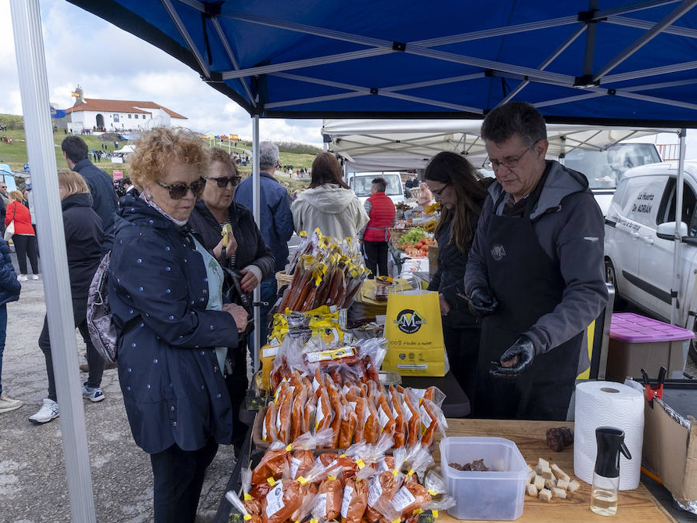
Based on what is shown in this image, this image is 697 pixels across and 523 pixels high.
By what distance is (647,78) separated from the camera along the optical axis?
12.2 ft

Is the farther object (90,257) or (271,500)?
(90,257)

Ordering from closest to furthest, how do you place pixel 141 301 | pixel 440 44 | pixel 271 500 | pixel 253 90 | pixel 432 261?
pixel 271 500 → pixel 141 301 → pixel 440 44 → pixel 253 90 → pixel 432 261

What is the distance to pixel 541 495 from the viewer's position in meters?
1.51

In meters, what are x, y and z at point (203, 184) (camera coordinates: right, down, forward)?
(-0.56, -0.29, 2.04)

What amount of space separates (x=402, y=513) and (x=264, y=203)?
3.52m

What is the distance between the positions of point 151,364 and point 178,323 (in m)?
0.20

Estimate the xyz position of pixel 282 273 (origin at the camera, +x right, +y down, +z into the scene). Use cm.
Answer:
(-41, 8, 328)

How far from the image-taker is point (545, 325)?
82.0 inches

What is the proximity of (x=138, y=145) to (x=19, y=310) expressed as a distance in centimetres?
694

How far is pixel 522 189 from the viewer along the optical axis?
7.92 ft

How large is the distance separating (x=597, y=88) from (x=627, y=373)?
6.19 ft

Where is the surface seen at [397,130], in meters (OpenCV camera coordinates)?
(0.71, -1.99, 8.51)

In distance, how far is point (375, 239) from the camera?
29.3ft

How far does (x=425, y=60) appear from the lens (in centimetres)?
344

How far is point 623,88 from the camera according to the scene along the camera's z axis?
3.80 metres

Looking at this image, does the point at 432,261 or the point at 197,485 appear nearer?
the point at 197,485

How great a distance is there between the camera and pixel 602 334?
12.6 feet

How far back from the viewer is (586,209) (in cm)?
227

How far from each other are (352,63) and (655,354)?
277 cm

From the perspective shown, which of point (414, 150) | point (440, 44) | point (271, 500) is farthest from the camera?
point (414, 150)

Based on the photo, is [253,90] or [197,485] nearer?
[197,485]

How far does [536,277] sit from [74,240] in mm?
2994
